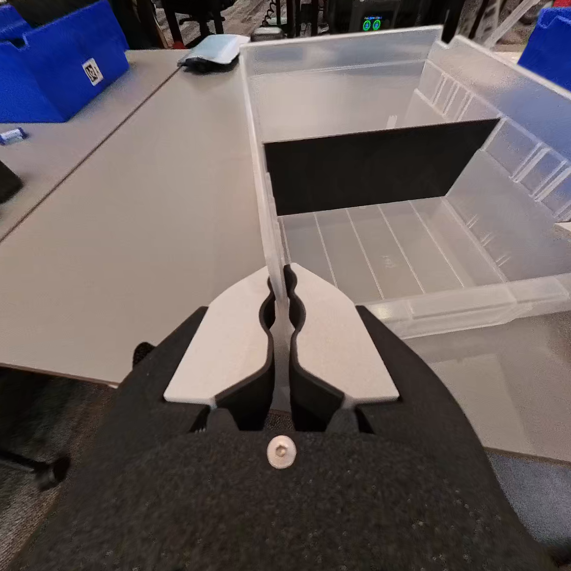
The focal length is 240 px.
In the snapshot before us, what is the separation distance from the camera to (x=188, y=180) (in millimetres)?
296

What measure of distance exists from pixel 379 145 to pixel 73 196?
0.347 meters

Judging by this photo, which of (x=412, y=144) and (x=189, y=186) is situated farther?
(x=189, y=186)

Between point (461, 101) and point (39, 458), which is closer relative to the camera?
point (461, 101)

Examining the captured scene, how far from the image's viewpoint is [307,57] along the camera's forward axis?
0.807 feet

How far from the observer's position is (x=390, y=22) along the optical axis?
0.432 meters

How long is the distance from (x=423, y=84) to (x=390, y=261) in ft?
0.719

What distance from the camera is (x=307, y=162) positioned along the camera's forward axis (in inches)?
7.84

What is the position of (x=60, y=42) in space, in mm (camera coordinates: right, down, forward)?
(-369, -399, 393)

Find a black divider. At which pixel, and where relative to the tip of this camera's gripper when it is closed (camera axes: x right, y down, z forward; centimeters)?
(371, 166), offset (7.7, -9.4, 6.8)

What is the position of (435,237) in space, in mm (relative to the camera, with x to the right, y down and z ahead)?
(141, -45, 226)

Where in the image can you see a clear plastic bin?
[340, 58]

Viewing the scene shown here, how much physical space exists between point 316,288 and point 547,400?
0.578ft

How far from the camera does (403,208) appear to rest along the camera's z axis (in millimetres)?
248

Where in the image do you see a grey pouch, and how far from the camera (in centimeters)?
(213, 49), 50.1 centimeters

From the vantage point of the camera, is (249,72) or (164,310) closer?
(164,310)

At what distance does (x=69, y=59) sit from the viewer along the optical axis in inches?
16.19

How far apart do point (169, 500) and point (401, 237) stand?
243mm

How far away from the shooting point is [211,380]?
0.067m

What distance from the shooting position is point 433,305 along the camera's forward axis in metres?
0.133
